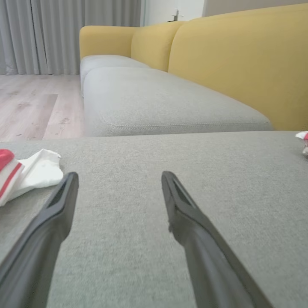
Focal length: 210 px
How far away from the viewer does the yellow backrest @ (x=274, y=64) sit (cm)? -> roughly 76.5 cm
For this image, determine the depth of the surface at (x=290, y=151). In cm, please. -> roughly 37.4 cm
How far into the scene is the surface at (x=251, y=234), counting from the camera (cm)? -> roughly 19.7 cm
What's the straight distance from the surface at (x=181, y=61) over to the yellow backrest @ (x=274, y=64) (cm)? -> roughly 72.6 cm
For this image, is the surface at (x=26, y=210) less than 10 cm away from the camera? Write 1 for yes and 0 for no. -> 0
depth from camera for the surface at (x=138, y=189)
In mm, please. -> roughly 232 mm
